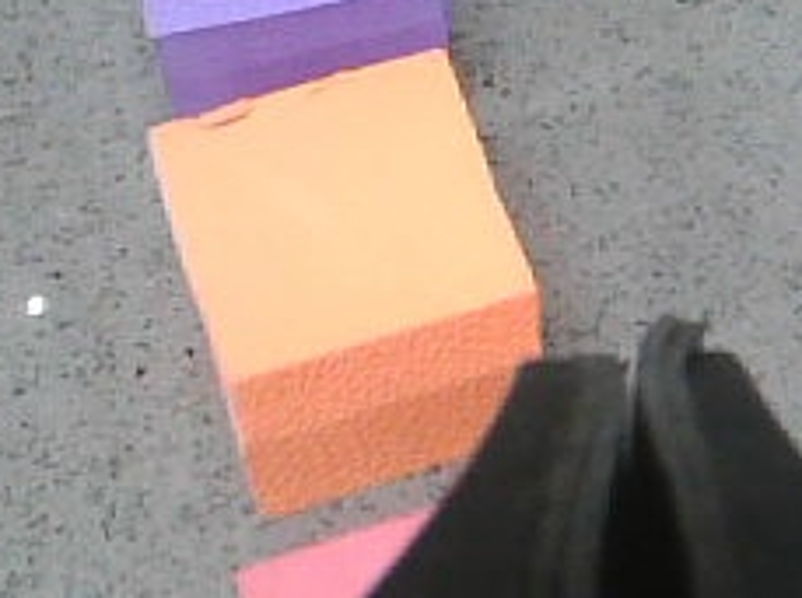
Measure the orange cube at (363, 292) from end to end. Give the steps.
Physical size ≈ 8.0 cm
Opposite edges: (301, 89), (419, 470)
Size in pixels = √((419 - 301)² + (470 - 89)²) = 399 px
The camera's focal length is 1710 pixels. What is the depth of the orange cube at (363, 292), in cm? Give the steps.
Distance from the camera = focal length × physical size / size in pixels = 1710 × 8.0 / 399 = 34.3 cm
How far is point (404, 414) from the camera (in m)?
0.33
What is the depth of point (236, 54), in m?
0.36
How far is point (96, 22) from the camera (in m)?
0.42
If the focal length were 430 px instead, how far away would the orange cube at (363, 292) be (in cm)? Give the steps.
Distance from the camera = focal length × physical size / size in pixels = 430 × 8.0 / 399 = 8.6 cm
